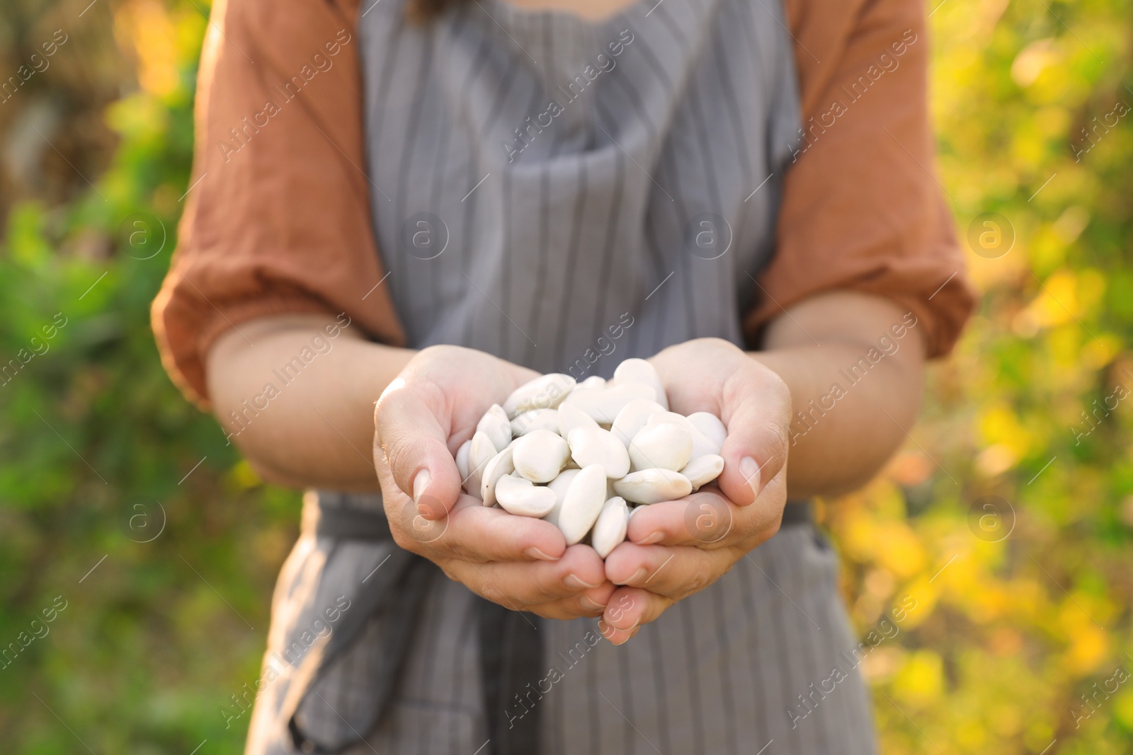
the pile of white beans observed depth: 0.614 m
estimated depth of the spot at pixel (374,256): 0.714 m
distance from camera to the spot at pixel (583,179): 0.687 m
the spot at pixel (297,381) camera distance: 0.679 m
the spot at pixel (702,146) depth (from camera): 0.718 m
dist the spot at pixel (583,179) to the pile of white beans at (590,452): 0.148 m
